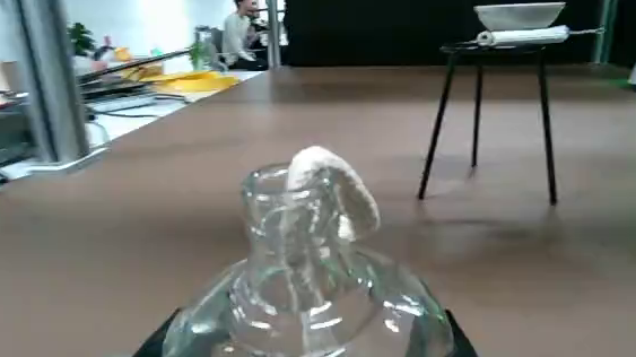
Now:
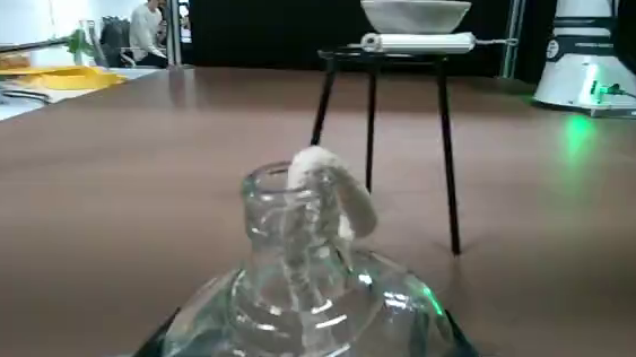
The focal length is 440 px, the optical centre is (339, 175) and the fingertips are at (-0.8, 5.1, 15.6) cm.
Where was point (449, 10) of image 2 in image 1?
[547, 9]
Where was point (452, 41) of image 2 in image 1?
[550, 33]
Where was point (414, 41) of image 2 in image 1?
[518, 35]
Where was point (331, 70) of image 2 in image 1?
[451, 64]
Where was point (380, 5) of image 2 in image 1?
[490, 9]
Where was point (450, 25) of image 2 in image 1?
[548, 21]
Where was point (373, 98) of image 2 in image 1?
[479, 88]
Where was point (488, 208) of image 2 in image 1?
[583, 185]
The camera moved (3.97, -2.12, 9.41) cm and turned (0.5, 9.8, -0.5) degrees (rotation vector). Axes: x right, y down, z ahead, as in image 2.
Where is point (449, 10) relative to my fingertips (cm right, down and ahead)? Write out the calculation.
In image 1: (547, 9)
Lens distortion: small, but there's too little parallax to triangulate reliably
Estimated depth ≈ 24.8 cm
Right of the camera = (x − centre x) × depth / focal length = (449 − 339) × 24.8 / 440 = 6.2 cm
Down from the camera = (y − centre y) × depth / focal length = (10 − 175) × 24.8 / 440 = -9.3 cm
Offset = (right, down, depth) − fingertips = (6.2, -9.3, 24.8) − (-0.8, 5.1, 15.6) = (7.0, -14.4, 9.2) cm
Would closing now pinch that exact spot? no
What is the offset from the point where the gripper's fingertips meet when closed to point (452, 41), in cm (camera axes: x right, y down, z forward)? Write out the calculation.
In image 1: (550, 33)
Lens distortion: small, but there's too little parallax to triangulate reliably
Estimated depth ≈ 25.6 cm
Right of the camera = (x − centre x) × depth / focal length = (452 − 339) × 25.6 / 440 = 6.6 cm
Down from the camera = (y − centre y) × depth / focal length = (41 − 175) × 25.6 / 440 = -7.8 cm
Offset = (right, down, depth) − fingertips = (6.6, -7.8, 25.6) − (-0.8, 5.1, 15.6) = (7.4, -12.9, 10.0) cm
Would closing now pinch that exact spot? no
